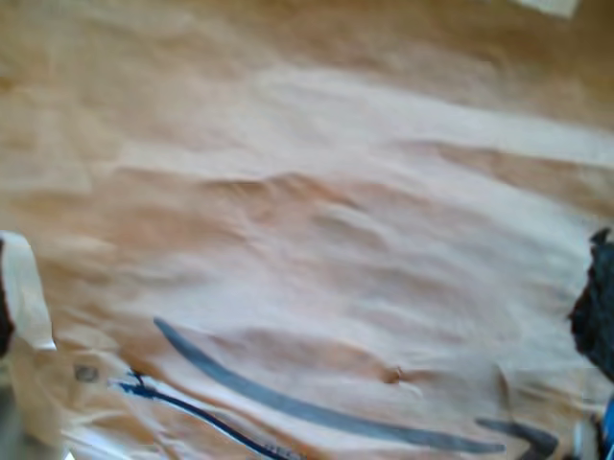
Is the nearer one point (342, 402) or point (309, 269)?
point (309, 269)

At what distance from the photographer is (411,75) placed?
0.21 metres

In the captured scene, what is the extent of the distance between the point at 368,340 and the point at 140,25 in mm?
212

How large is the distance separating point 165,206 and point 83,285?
0.359ft

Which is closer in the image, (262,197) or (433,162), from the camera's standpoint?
(433,162)

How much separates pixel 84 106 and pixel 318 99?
107 millimetres

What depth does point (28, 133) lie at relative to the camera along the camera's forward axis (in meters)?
0.28

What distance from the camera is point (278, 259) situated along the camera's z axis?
313 millimetres

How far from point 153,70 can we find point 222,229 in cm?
9.9

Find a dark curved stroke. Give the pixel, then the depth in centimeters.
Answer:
(316, 410), 41.2 centimeters

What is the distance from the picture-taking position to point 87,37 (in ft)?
0.75

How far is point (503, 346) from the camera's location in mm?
319

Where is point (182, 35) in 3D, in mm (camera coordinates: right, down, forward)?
(-45, -73, 218)

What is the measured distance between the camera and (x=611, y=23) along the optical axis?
0.630 feet

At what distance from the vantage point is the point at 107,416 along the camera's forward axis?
0.49 m

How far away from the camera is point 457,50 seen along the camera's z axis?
0.675 ft

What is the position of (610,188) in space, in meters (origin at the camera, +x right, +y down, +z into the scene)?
(0.123, -0.018, 0.238)

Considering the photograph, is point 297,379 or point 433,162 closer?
point 433,162
